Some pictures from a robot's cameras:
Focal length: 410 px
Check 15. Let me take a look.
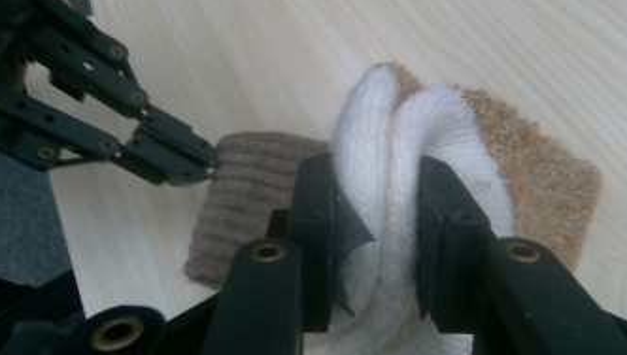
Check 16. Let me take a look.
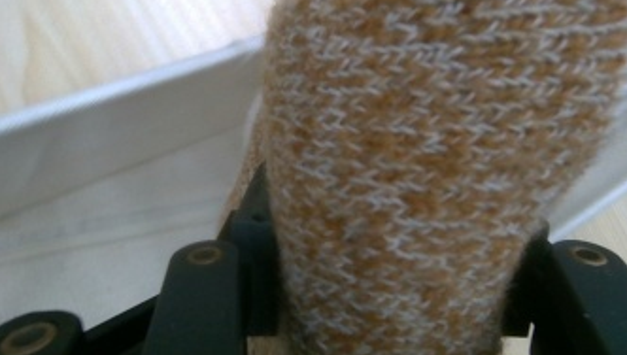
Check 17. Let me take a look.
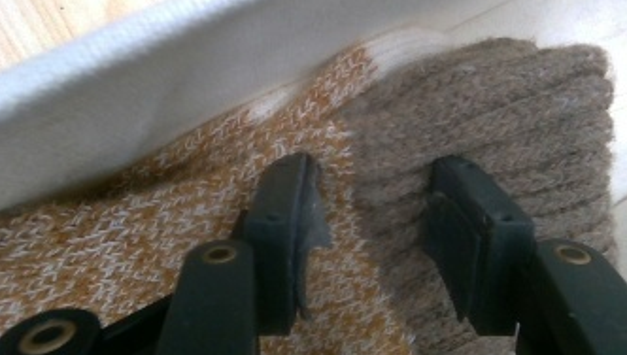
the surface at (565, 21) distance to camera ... 0.161 m
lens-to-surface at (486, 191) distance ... 0.083 m
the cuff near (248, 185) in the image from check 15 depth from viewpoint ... 0.212 m
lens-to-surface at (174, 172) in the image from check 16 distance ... 0.219 m
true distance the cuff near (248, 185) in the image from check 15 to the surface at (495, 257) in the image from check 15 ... 0.157 m
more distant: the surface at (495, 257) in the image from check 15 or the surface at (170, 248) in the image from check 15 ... The surface at (170, 248) in the image from check 15
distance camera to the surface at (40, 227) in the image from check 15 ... 1.024 m
